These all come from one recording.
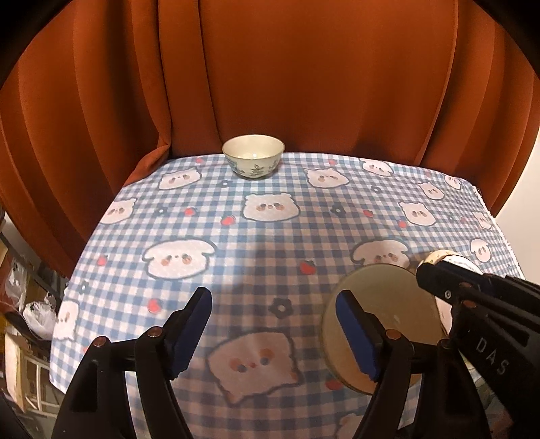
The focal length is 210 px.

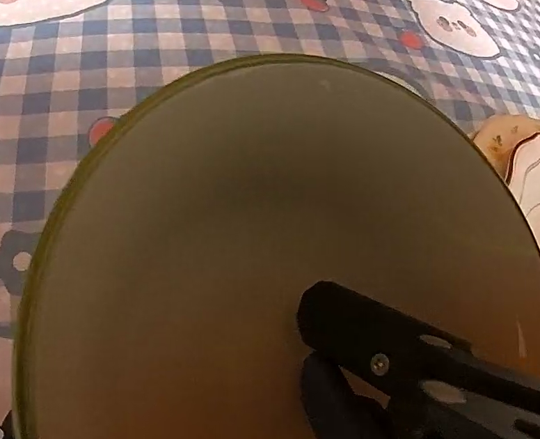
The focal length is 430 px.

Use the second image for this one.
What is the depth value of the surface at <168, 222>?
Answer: Estimated at 92 millimetres.
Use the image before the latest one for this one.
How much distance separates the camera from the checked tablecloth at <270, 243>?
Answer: About 317 millimetres.
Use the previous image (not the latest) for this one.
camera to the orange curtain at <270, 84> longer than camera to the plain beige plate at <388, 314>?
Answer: Yes
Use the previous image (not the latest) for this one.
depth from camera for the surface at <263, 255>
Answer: It's roughly 302 millimetres from the lens.
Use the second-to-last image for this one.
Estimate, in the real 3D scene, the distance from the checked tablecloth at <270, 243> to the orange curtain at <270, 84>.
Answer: About 342 millimetres, straight-line.
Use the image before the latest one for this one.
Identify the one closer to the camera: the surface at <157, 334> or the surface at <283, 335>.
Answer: The surface at <157, 334>, it seems.
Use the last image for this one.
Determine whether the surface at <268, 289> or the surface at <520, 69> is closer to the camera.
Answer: The surface at <268, 289>, it seems.
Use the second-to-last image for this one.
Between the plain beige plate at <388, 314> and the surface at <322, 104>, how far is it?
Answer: It's about 450 millimetres.
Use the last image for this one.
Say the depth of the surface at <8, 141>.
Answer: I'd say 172 millimetres.
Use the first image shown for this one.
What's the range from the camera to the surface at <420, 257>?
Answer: Roughly 304 millimetres from the viewpoint.
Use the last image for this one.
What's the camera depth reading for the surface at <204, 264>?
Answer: Roughly 102 millimetres from the viewpoint.
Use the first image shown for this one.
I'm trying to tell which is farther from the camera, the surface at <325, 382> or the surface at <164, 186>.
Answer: The surface at <164, 186> is more distant.
